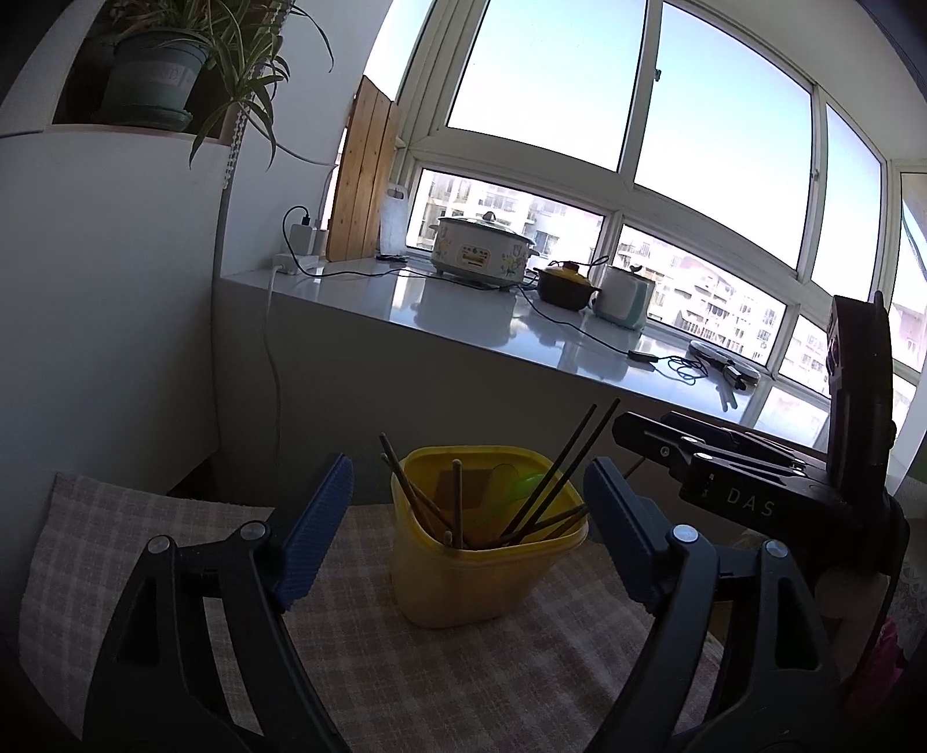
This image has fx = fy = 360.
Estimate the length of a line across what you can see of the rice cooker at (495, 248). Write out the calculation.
Actual span ≈ 23.9 cm
Edge pixels: (437, 235), (529, 257)
Apparent span = √((529 - 437)² + (257 - 235)²) = 95 px
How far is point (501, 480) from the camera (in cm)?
31.2
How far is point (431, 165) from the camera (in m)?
1.009
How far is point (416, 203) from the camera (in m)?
1.092
